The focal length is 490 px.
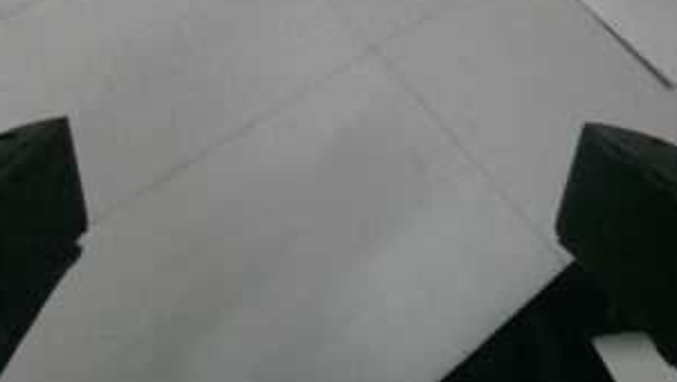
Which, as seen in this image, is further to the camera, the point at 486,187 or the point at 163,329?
the point at 486,187

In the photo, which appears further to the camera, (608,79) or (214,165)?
(608,79)

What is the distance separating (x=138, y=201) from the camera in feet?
0.53

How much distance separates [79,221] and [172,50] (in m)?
0.12

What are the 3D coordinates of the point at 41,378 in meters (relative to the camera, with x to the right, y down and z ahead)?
(-0.089, 0.057, 0.139)

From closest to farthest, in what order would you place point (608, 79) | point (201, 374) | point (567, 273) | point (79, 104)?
point (201, 374) < point (79, 104) < point (567, 273) < point (608, 79)

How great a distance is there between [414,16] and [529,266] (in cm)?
11.0

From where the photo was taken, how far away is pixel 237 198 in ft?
0.55

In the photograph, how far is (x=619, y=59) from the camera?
0.22 m

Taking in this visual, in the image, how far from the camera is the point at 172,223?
0.529 ft

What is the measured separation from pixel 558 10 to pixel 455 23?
0.162 feet

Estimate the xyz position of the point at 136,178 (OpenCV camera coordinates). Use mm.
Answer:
(-71, -4, 164)

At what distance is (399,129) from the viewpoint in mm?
189

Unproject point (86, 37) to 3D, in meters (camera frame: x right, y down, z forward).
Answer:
(-0.097, -0.060, 0.178)

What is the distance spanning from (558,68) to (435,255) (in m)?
0.10

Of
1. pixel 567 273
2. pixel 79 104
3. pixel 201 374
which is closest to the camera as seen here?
pixel 201 374

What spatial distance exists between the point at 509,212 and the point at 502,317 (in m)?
0.04

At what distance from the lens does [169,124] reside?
173 mm

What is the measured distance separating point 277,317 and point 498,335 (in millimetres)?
74

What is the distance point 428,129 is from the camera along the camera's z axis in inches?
7.53

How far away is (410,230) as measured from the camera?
17.6 centimetres

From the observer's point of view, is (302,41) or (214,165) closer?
(214,165)

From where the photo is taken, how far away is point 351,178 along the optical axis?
0.587ft
